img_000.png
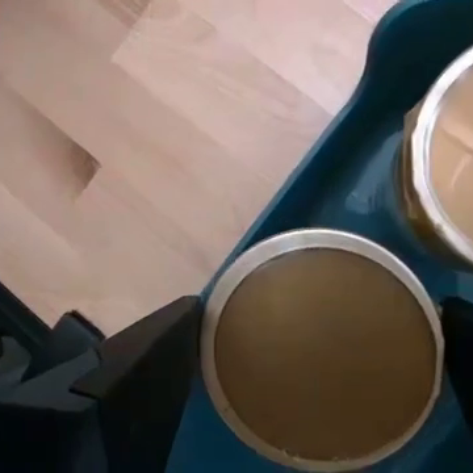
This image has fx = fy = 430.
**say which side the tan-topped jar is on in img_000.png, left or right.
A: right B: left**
A

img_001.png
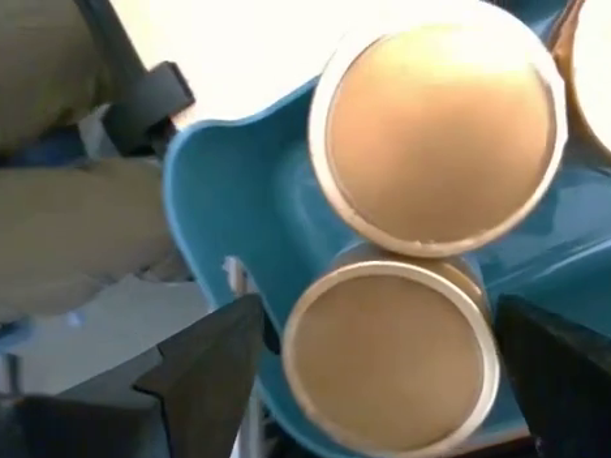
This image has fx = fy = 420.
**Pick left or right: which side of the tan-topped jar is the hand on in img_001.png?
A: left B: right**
A

